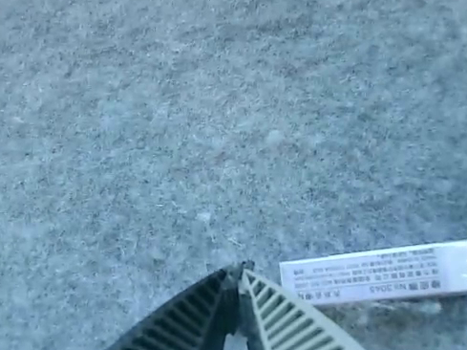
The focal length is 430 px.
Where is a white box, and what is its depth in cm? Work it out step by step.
Position in the image: (381, 273)
Opposite edges: (377, 250), (382, 300)
Size in pixels = √((382 − 377)² + (300 − 250)²) = 50 px
Real size ≈ 1.5 cm
Depth = focal length × real size ÷ size in pixels = 430 × 1.5 ÷ 50 = 12.9 cm
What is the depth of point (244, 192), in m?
0.17
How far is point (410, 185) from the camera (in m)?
0.15
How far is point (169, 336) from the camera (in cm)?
9.8
